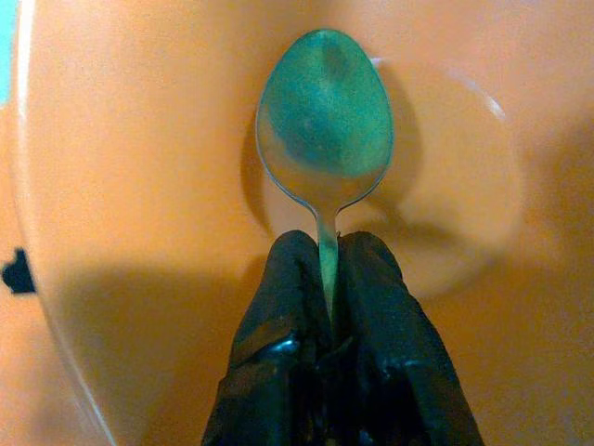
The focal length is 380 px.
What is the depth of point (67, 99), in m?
0.091
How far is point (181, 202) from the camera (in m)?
0.108
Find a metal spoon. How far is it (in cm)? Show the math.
Pixel: (325, 115)
Endpoints: (283, 192), (393, 144)
Size in the image = sqrt((393 - 283)^2 + (192 - 144)^2) = 120 px
Physical size ≈ 4.0 cm
Distance = focal length * physical size / size in the image = 380 * 4.0 / 120 = 12.7 cm
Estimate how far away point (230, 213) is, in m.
0.120
